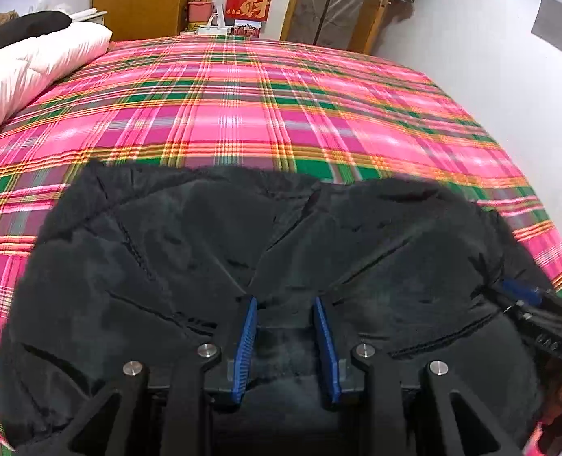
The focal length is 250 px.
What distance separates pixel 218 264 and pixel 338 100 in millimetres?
473

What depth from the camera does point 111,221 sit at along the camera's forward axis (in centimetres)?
14.5

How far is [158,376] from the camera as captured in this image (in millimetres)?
62

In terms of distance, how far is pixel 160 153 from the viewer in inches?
10.51

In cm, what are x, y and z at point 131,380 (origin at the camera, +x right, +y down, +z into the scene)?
(-4.6, 4.6, 5.6)

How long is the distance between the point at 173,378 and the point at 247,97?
0.444 meters

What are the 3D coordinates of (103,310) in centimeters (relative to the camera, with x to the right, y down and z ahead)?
(-9.7, 4.4, 10.5)

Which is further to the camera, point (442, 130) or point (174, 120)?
point (442, 130)

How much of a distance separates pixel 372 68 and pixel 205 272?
0.947 meters

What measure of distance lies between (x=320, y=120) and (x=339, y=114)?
0.066m

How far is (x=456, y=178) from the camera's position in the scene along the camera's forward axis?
378 mm

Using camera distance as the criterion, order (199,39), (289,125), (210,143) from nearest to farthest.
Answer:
(210,143), (289,125), (199,39)

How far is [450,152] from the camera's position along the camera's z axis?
0.437 metres

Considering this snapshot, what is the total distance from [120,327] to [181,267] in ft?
0.160

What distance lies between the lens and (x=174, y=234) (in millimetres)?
138

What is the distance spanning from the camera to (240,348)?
7.7cm

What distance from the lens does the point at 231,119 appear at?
0.338 meters

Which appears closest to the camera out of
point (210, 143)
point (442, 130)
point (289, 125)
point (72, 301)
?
point (72, 301)

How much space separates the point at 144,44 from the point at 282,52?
0.518 metres

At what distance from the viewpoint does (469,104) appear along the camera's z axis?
1091 mm

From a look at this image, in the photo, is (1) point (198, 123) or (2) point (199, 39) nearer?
(1) point (198, 123)

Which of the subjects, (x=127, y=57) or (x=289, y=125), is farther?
(x=127, y=57)

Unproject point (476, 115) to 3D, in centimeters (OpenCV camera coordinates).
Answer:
(118.6, -70.4, 105.6)
